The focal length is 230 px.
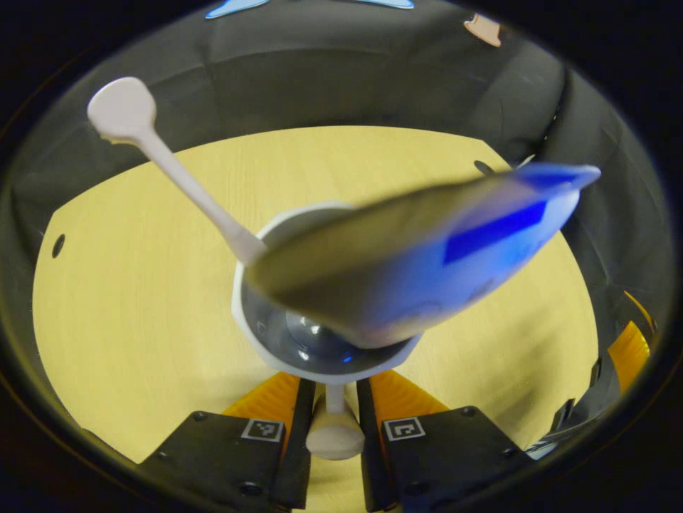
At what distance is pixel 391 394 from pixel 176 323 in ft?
0.735

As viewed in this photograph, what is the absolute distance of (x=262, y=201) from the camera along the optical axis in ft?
0.897

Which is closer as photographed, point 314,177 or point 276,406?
point 276,406

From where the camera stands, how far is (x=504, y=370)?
0.207 meters

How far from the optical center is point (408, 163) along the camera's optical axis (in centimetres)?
35.5

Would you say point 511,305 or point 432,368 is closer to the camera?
point 432,368

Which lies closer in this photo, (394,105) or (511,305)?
(511,305)

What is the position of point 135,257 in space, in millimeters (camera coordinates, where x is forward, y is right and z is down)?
(212, -275, -1)

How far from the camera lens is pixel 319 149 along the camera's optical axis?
0.341m

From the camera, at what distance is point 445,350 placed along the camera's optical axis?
8.48 inches

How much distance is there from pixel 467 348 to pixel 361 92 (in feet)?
1.758

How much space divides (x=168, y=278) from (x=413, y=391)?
268 mm

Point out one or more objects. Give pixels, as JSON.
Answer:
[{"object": "blue-banded toothpaste", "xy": [413, 263]}, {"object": "white toothbrush", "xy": [171, 167]}]

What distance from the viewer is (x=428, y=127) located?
458 millimetres

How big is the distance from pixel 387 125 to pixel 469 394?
0.601m

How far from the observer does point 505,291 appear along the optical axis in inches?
10.42

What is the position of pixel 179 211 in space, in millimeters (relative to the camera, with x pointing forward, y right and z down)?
(252, -223, -72)

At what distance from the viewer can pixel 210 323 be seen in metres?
0.195
